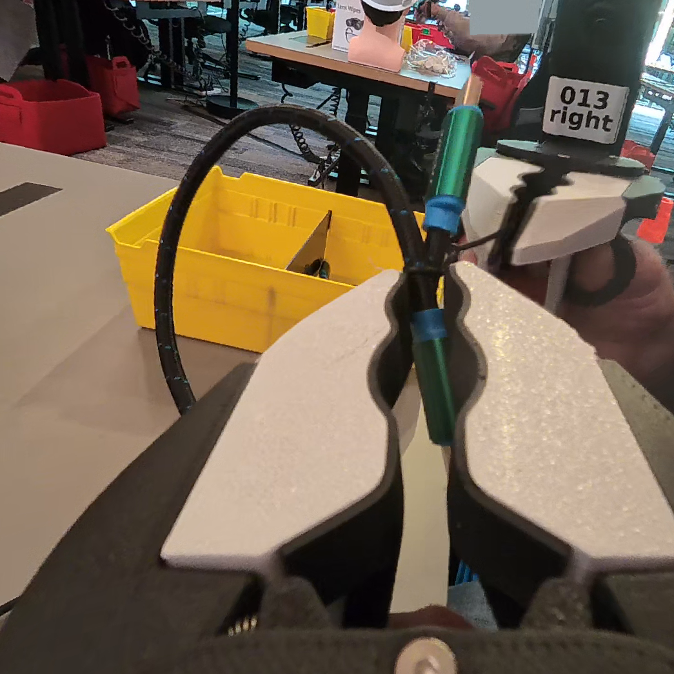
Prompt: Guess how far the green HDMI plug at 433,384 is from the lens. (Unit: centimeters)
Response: I'd say 12.8 cm.

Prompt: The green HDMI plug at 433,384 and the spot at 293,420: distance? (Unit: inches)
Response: The distance is about 2.1 in.

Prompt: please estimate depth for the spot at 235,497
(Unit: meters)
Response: I'd say 0.074 m.

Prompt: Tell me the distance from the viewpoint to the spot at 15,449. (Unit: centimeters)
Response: Roughly 41.7 cm from the viewpoint.

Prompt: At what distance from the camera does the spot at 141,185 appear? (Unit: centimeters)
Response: Roughly 83.2 cm.

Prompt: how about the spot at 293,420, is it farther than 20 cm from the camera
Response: No.

